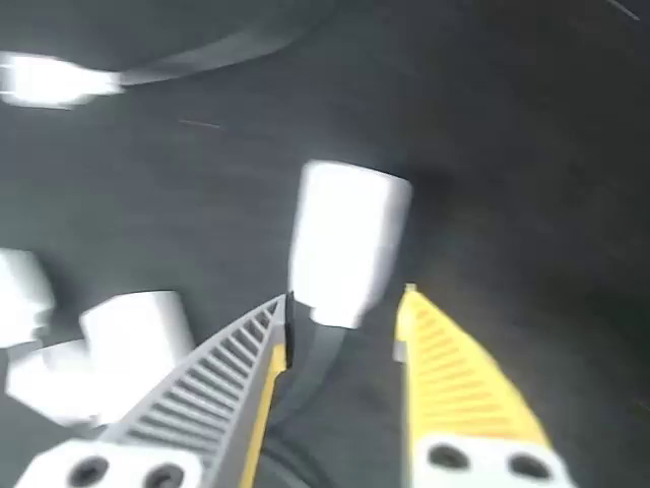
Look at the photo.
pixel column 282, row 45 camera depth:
189 millimeters.
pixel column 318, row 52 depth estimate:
183 millimeters.
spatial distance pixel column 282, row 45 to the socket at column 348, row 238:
91 millimeters.
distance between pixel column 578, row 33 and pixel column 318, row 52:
91 millimeters.
